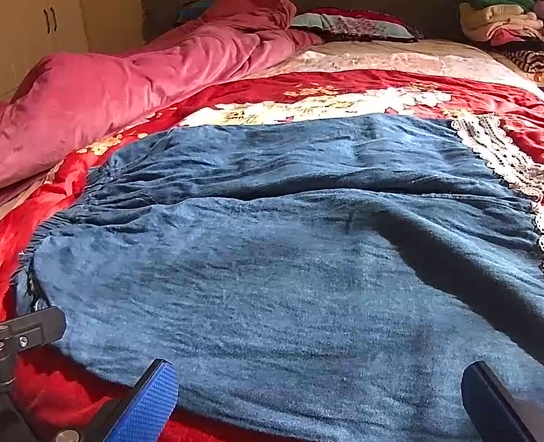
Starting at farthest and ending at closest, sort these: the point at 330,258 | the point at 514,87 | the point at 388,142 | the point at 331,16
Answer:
the point at 331,16, the point at 514,87, the point at 388,142, the point at 330,258

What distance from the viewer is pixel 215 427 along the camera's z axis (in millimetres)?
155

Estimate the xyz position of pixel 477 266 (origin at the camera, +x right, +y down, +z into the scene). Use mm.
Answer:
(120, 24, 179)

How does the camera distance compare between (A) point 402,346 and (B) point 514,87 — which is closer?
(A) point 402,346

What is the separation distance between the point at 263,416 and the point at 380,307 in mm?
87

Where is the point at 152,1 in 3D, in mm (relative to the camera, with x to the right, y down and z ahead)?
(-883, -1556, 2025)

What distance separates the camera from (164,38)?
1500 mm

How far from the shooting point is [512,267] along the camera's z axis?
0.178 metres

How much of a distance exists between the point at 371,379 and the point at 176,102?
2.441 feet

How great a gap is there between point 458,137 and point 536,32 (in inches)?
58.06

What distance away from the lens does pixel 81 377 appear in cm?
19.6

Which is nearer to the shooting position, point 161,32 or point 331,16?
point 331,16

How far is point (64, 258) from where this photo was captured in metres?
0.259

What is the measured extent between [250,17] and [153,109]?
0.975m

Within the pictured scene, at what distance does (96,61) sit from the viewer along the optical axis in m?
0.586

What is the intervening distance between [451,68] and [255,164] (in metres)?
0.834

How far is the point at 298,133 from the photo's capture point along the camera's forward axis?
376mm

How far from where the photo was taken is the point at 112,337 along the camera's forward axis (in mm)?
203

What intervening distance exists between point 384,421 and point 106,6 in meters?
3.120

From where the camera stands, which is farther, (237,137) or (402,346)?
(237,137)

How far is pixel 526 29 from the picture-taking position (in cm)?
114.6

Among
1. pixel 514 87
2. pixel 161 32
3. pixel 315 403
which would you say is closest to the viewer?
pixel 315 403

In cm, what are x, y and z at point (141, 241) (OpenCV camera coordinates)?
(-10.6, 1.4, 27.1)
